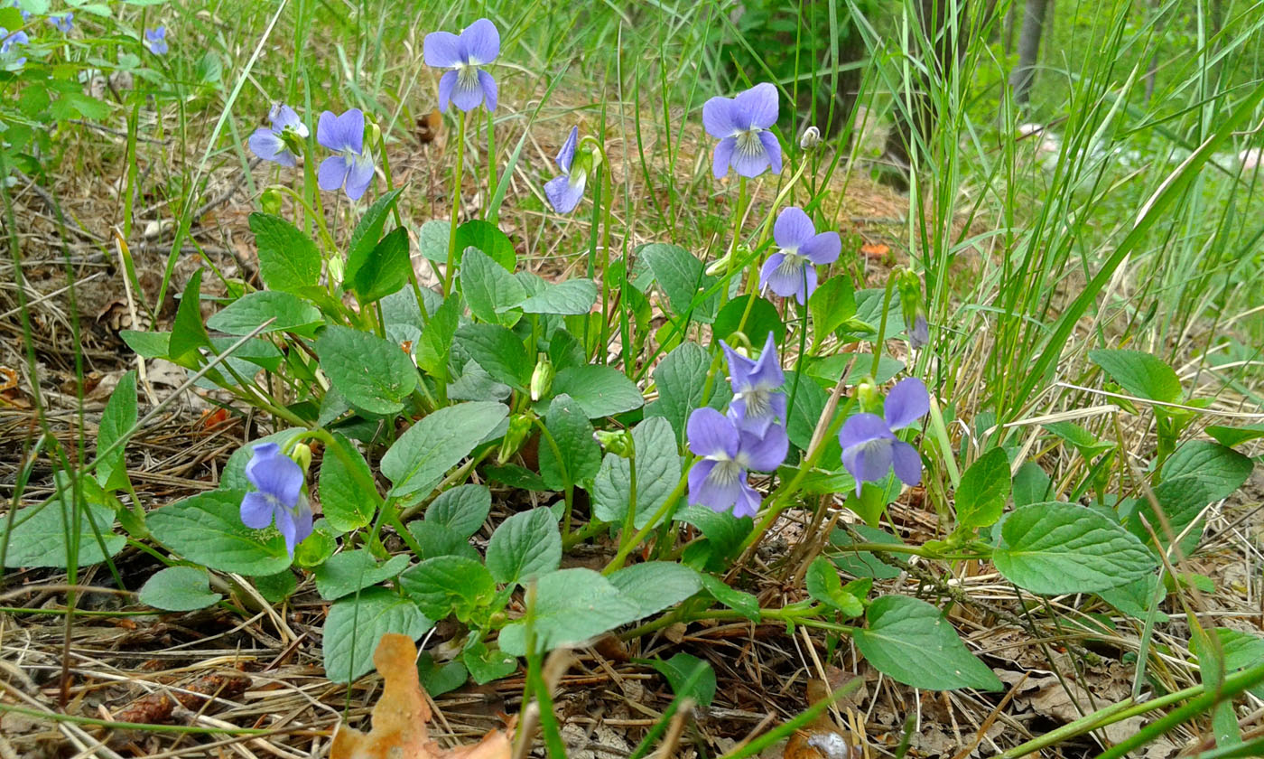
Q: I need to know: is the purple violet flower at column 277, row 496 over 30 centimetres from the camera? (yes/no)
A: No
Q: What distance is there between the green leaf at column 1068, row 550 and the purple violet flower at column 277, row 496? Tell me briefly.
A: Roughly 15.7 centimetres in a straight line.
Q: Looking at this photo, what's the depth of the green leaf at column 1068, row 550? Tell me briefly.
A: It's roughly 23.4 centimetres from the lens.
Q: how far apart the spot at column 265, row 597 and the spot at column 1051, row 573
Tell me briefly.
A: Roughly 16.6 centimetres.
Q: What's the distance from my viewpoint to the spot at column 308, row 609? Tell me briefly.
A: Around 26.3 centimetres.
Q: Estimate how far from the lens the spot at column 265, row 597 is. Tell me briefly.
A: Looks like 25.3 centimetres.
